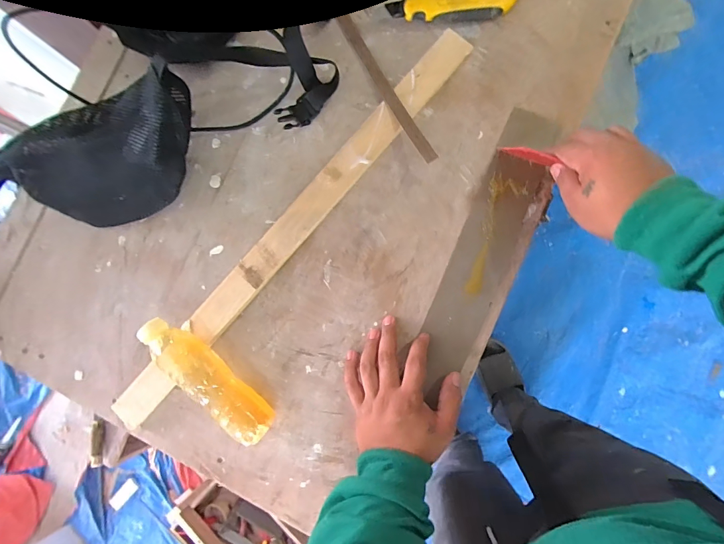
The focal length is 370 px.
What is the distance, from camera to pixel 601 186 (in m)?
0.316

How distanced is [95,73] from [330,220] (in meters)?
0.398

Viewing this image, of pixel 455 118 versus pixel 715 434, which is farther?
pixel 715 434

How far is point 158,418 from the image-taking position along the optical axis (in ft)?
1.516

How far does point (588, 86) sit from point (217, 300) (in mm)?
520

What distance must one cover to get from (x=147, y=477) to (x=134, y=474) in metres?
0.043

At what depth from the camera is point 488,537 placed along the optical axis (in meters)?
0.470

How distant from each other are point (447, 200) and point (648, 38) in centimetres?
78.0

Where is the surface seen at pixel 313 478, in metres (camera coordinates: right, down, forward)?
(-0.056, 0.241, 0.436)

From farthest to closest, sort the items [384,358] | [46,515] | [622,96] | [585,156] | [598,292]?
1. [46,515]
2. [598,292]
3. [622,96]
4. [384,358]
5. [585,156]

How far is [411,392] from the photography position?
0.389 m

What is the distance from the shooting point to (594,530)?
11.39 inches

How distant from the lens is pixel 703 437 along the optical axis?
1.053 m

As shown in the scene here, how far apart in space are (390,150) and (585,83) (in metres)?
0.245

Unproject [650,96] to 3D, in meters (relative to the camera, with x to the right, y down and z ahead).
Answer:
(0.909, -0.552, 1.178)

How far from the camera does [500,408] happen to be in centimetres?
101.9

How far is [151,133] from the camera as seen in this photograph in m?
0.411

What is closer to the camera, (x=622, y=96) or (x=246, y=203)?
(x=246, y=203)

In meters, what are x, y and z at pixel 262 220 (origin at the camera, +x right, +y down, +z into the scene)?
(-0.128, -0.066, 0.482)

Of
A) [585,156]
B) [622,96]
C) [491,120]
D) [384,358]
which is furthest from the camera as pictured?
[622,96]

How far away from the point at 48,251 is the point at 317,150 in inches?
15.43

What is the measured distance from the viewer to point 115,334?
483 mm

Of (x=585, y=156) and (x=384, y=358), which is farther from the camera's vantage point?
(x=384, y=358)
